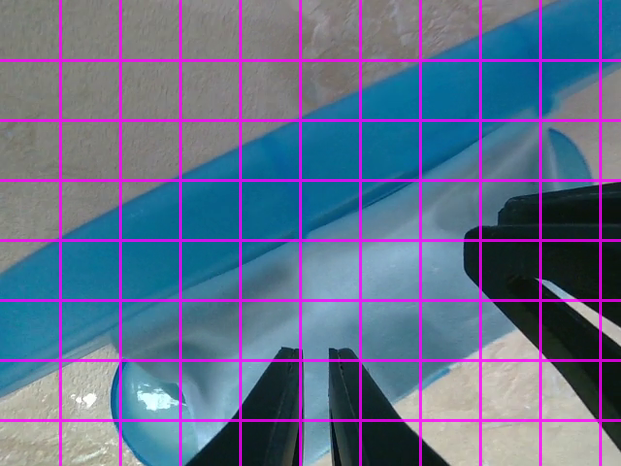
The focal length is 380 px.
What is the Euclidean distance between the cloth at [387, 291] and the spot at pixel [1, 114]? 12.1 cm
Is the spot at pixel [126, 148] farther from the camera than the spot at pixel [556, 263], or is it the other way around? The spot at pixel [126, 148]
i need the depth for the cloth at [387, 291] 12.2 cm
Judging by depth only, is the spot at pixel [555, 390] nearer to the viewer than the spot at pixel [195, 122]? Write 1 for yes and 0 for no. 0
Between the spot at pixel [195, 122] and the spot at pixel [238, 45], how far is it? 2.7 cm
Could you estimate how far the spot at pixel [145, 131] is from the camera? 11.0 cm
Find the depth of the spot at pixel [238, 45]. 11.3 cm
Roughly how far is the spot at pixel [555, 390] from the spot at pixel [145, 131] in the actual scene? 19.2 cm
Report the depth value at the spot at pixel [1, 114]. 10.0 cm
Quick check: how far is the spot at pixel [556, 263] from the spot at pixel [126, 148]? 11.3 cm
